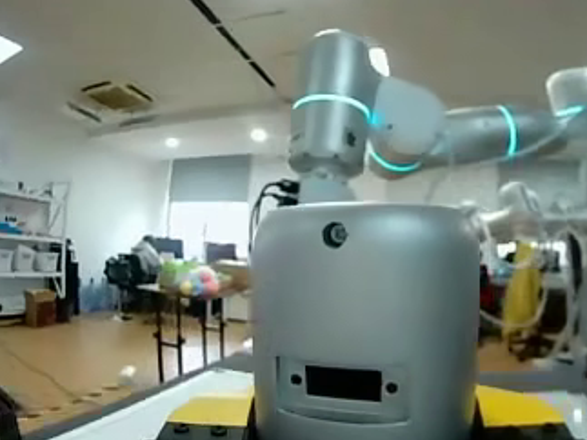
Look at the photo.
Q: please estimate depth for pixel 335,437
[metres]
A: Around 0.068 m
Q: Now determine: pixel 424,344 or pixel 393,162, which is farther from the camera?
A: Pixel 393,162
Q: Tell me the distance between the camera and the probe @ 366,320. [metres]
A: Around 0.069 m
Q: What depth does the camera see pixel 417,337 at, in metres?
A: Around 0.067 m
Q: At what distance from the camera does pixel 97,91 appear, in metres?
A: Around 3.750 m
